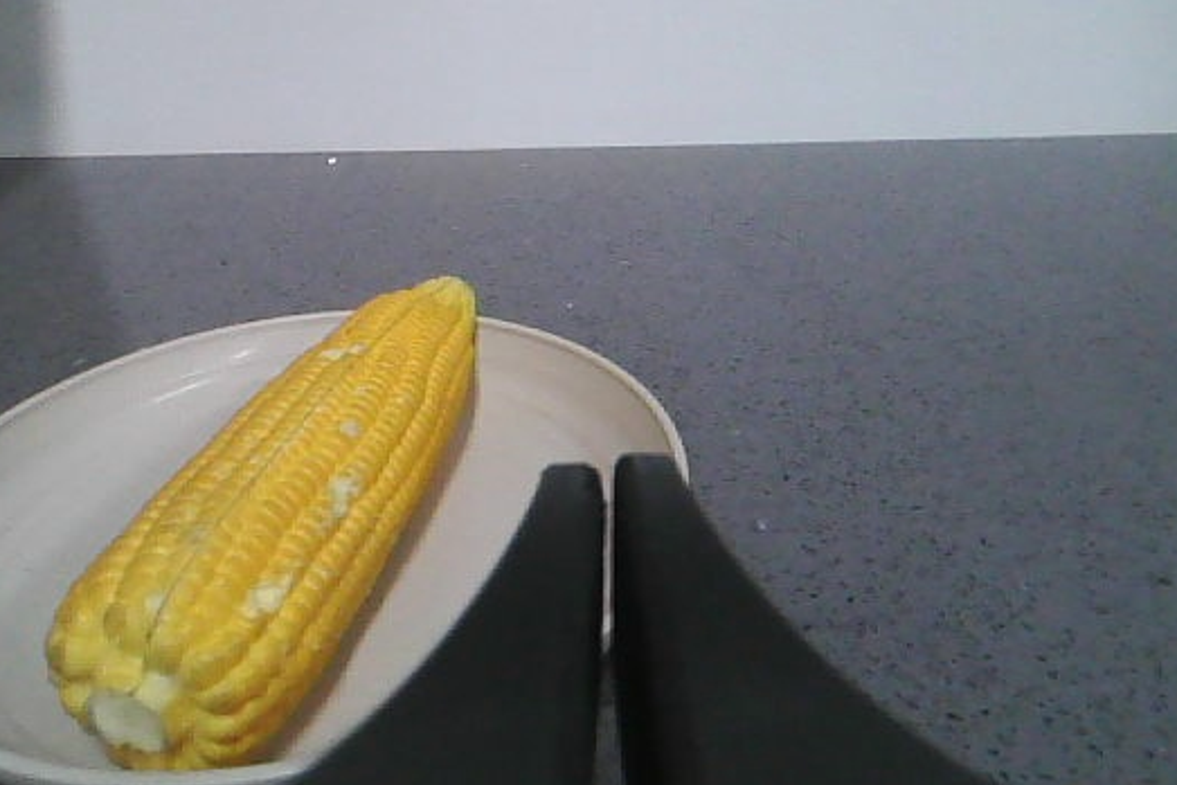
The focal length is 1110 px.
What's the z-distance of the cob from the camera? about 0.245 m
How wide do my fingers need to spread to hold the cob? about 0.055 m
